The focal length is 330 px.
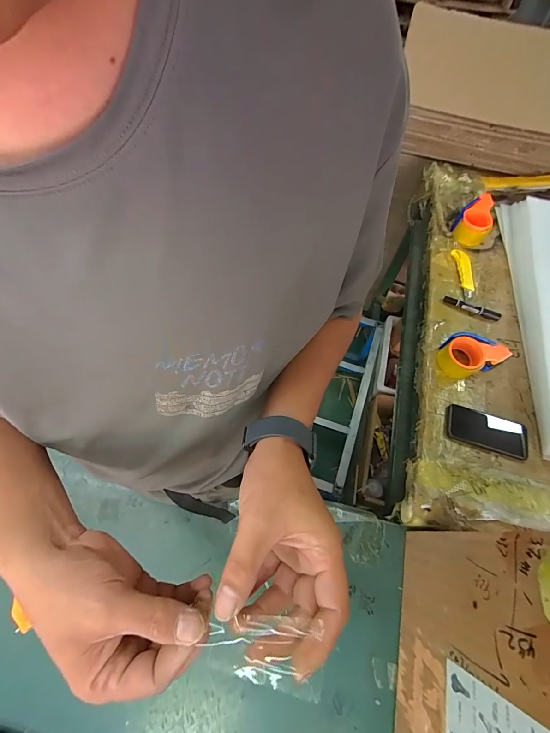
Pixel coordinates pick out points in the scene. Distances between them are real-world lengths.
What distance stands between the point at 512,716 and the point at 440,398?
0.49m

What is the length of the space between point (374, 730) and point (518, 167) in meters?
1.42

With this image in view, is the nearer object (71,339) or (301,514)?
(71,339)

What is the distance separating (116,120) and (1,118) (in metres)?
0.04

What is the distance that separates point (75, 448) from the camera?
31.0 centimetres

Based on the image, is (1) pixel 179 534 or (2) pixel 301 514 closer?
(2) pixel 301 514

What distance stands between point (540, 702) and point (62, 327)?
1.725 feet

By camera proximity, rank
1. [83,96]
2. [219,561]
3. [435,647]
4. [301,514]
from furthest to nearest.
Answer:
[219,561] > [435,647] > [301,514] > [83,96]

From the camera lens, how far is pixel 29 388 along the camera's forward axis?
0.23 metres

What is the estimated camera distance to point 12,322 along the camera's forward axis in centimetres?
18.7

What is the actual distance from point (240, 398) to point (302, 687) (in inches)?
7.96

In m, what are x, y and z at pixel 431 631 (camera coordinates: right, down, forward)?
(0.244, 0.414, 0.513)

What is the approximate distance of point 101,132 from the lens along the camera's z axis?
0.14 m

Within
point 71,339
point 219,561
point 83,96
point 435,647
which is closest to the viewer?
point 83,96

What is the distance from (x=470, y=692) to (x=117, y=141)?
0.64 metres

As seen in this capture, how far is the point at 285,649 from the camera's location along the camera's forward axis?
222 millimetres

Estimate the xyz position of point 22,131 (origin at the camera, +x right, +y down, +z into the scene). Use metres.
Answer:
(-0.101, -0.094, 0.131)

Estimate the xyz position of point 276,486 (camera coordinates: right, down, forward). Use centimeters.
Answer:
(0.1, 9.2, 25.4)

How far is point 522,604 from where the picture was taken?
14.20 inches

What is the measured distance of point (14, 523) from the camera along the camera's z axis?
0.836ft

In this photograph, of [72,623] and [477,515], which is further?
[477,515]

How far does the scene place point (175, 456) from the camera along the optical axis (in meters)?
0.34

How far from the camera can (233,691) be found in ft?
1.85
